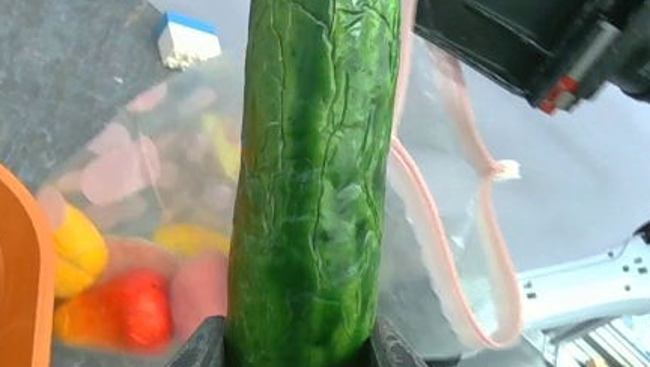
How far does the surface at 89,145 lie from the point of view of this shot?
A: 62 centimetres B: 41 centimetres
A
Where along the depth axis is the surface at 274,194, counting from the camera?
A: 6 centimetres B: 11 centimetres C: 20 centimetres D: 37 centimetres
B
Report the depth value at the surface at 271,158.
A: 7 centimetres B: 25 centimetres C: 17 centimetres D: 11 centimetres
D
